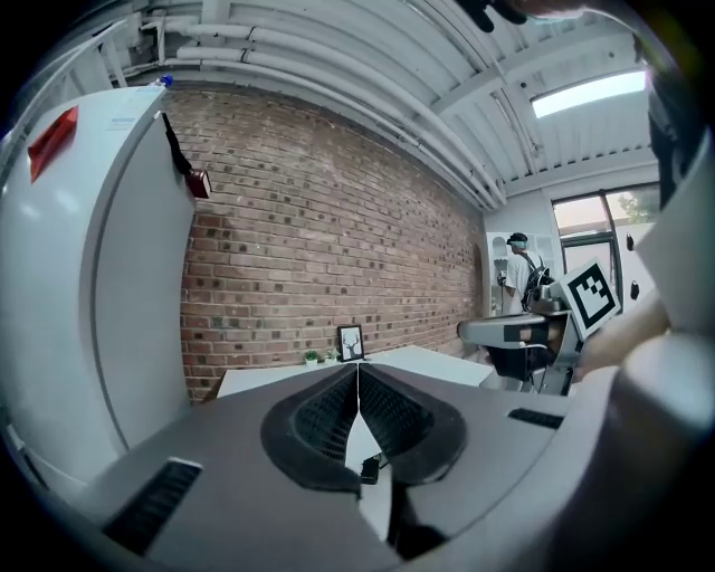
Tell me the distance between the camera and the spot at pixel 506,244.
Approx. 153.1 centimeters
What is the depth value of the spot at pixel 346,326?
Approx. 96.1 centimeters
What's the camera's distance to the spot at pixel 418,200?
Approx. 141.0 centimeters
